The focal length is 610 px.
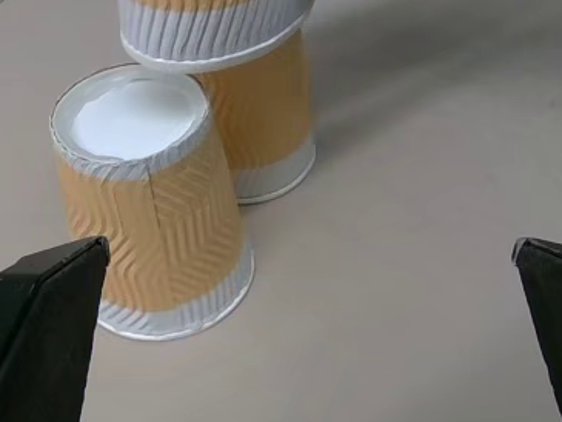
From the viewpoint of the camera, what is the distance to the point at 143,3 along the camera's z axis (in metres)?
0.184

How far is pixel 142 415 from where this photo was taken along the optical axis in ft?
0.669

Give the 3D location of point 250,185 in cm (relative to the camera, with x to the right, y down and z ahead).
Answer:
(-1.4, -1.1, 26.7)

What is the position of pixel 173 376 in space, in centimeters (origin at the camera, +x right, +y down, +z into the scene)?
(-3.8, 5.9, 21.4)

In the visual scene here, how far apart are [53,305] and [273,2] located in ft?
0.460

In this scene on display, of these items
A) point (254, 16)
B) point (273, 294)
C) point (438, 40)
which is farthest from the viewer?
point (438, 40)

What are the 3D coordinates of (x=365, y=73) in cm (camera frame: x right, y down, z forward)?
(4.7, -7.6, 34.0)

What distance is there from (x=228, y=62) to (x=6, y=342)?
5.56 inches

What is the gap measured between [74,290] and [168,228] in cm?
11.1

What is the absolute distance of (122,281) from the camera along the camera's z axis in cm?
20.8

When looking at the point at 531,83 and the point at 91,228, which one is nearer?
the point at 91,228

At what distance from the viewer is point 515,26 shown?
370mm

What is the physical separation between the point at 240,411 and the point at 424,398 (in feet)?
0.204

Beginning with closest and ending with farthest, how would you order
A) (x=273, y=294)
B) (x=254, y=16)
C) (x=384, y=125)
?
1. (x=254, y=16)
2. (x=273, y=294)
3. (x=384, y=125)

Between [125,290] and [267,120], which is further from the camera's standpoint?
[267,120]

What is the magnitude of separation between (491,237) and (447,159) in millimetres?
50

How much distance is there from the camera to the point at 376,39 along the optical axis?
14.26 inches

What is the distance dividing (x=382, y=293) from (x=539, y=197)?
0.298 ft

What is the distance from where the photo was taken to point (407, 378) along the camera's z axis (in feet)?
0.696

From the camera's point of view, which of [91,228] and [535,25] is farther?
[535,25]

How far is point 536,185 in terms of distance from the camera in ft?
0.912

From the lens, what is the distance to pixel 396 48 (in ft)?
1.166

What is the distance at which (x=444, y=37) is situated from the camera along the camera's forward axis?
36.2 centimetres
